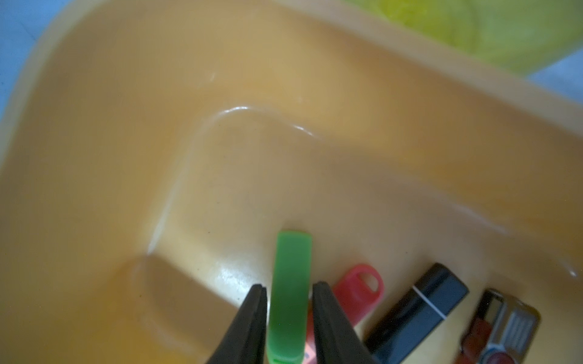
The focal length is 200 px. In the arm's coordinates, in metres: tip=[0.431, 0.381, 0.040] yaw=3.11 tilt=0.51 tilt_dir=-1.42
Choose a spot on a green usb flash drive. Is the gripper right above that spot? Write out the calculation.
Green usb flash drive: pixel (290, 283)
Spot straight below the gripper: (289, 295)
Gap right in the image ~ 0.000 m
Gap up in the image ~ 0.006 m
Image right, in the arm's axes = (cos(yaw), sin(yaw)) = (cos(3.11), sin(3.11)) = (-1.000, 0.032)
Image up, in the arm's axes = (-sin(yaw), cos(yaw)) = (-0.032, -1.000)
Move = gap right * image right + gap up * image up = 0.000 * (-1.000, 0.032) + 0.006 * (-0.032, -1.000) = (0.000, -0.006) m
New position = tip + move = (0.431, 0.381) + (0.000, -0.006) = (0.431, 0.375) m
Distance to move = sqrt(0.000**2 + (-0.006)**2) = 0.006 m
Lined up (within 0.02 m)? 0.006 < 0.02, so yes
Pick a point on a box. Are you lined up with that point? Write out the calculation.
Box: pixel (94, 94)
Spot straight below the gripper: (289, 295)
Gap right in the image ~ -0.069 m
Gap up in the image ~ 0.078 m
Image right, in the arm's axes = (cos(yaw), sin(yaw)) = (cos(3.11), sin(3.11)) = (-1.000, 0.032)
Image up, in the arm's axes = (-sin(yaw), cos(yaw)) = (-0.032, -1.000)
Move = gap right * image right + gap up * image up = -0.069 * (-1.000, 0.032) + 0.078 * (-0.032, -1.000) = (0.067, -0.080) m
New position = tip + move = (0.431, 0.381) + (0.067, -0.080) = (0.498, 0.301) m
Distance to move = sqrt(0.067**2 + (-0.080)**2) = 0.104 m
Lined up (within 0.02 m)? 0.104 >= 0.02, so no
